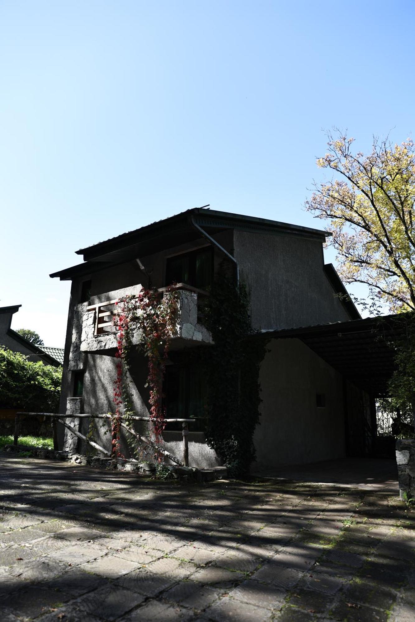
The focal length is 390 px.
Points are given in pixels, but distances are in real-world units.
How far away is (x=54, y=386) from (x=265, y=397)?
1315 cm

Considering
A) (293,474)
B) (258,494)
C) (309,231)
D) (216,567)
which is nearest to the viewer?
(216,567)

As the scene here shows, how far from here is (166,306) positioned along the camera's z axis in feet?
30.7

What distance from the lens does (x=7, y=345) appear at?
2375 cm

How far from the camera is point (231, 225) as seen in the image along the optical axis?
34.6 feet

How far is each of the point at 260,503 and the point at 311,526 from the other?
1340 millimetres

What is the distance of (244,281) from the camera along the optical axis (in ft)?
34.8

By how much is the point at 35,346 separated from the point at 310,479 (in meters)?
21.2

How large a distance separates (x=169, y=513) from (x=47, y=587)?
259 cm

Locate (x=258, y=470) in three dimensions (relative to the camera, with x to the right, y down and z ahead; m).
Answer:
(1.27, 3.96, 9.77)

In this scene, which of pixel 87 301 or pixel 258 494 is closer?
pixel 258 494

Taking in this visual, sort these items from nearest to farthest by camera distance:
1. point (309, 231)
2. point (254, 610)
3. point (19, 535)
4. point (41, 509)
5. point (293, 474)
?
point (254, 610) < point (19, 535) < point (41, 509) < point (293, 474) < point (309, 231)

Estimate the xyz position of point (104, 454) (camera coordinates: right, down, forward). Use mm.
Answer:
(-2867, 4006, 10945)

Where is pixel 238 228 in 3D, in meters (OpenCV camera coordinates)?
(0.86, -2.26, 10.77)

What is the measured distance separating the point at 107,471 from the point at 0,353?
474 inches

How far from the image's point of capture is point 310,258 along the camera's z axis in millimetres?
13922

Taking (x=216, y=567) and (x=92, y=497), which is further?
(x=92, y=497)

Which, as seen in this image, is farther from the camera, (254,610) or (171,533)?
(171,533)

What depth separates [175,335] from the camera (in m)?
9.05

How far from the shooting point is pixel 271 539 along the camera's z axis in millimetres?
4578

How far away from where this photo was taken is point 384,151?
1784 centimetres

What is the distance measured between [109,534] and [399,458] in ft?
15.6

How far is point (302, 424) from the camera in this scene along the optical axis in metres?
11.8
